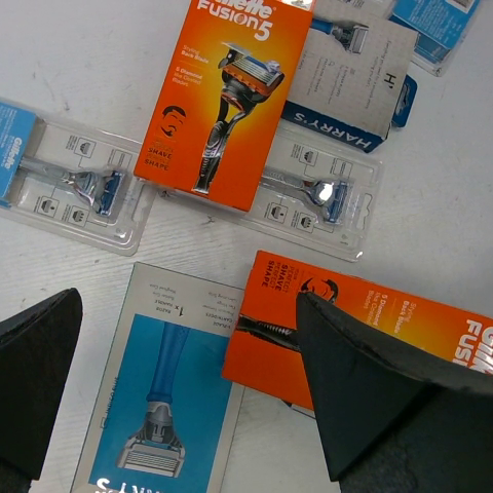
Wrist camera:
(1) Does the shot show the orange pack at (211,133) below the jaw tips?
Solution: no
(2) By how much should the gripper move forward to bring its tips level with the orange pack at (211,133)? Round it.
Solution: 20 cm
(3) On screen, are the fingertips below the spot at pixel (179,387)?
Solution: no
